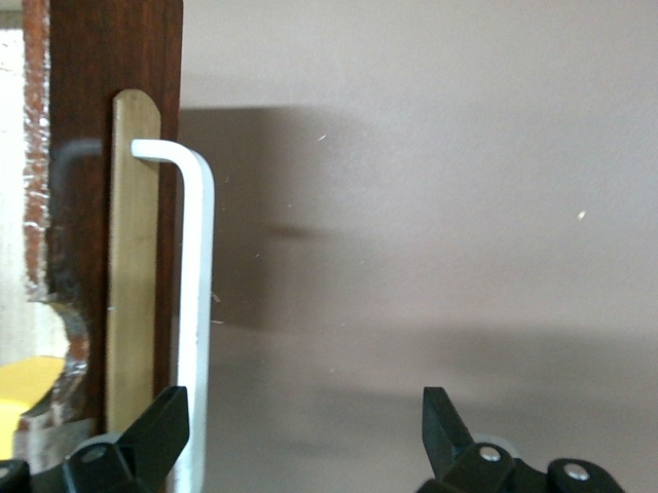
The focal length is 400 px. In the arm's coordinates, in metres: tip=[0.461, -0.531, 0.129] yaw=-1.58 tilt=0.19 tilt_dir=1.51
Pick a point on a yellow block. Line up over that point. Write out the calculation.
Yellow block: at (26, 394)
Spot straight below the gripper: (354, 319)
Offset right in the picture ≈ -0.116 m
Offset up in the picture ≈ 0.004 m
Picture right, in the arm's axes = (cos(yaw), sin(yaw)) = (cos(-1.58), sin(-1.58)) = (-0.009, -1.000)
Picture up, in the arm's axes = (-sin(yaw), cos(yaw)) = (1.000, -0.009)
Move = offset right × picture right + offset up × picture up = -0.116 × (-0.009, -1.000) + 0.004 × (1.000, -0.009) = (0.005, 0.116) m
Target = tip + move = (0.461, -0.531) + (0.005, 0.116) = (0.466, -0.415) m
Distance to move = √(0.005² + 0.116²) = 0.116 m
Lined up before moving (within 0.02 m)? 0.116 ≥ 0.02, so no
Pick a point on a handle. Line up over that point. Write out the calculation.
Handle: at (196, 309)
Spot straight below the gripper: (354, 319)
Offset right in the picture ≈ -0.040 m
Offset up in the picture ≈ 0.042 m
Picture right, in the arm's axes = (cos(yaw), sin(yaw)) = (cos(-1.58), sin(-1.58)) = (-0.009, -1.000)
Picture up, in the arm's axes = (-sin(yaw), cos(yaw)) = (1.000, -0.009)
Move = offset right × picture right + offset up × picture up = -0.040 × (-0.009, -1.000) + 0.042 × (1.000, -0.009) = (0.042, 0.040) m
Target = tip + move = (0.461, -0.531) + (0.042, 0.040) = (0.503, -0.491) m
Distance to move = √(0.042² + 0.040²) = 0.058 m
Lined up before moving (within 0.02 m)? 0.058 ≥ 0.02, so no
